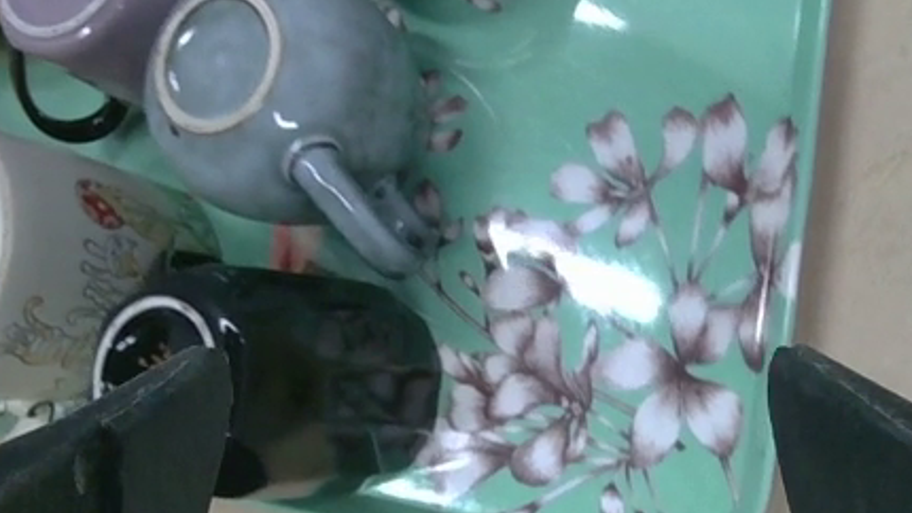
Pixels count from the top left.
In the image, the sideways direction toward the black mug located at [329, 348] for the gripper is left.
Sliding the green tray located at [618, 168] over to the black mug would move it in the image in this vertical direction: down.
The green tray located at [618, 168], as compared with the black mug, is found further to the right in the image.
